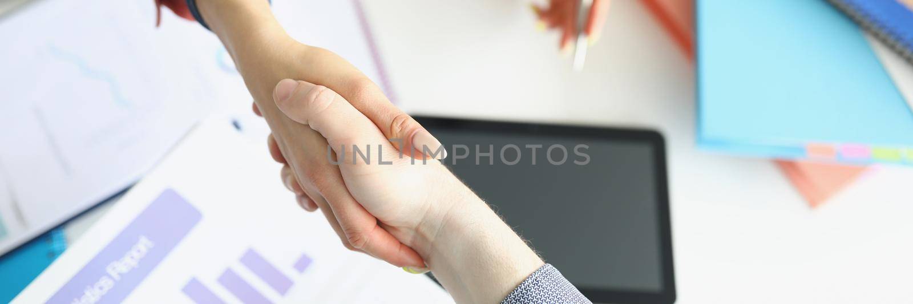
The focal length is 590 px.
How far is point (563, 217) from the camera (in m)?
0.754
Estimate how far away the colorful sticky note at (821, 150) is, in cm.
69.7
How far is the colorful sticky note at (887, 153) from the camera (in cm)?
68.7
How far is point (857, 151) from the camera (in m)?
0.689
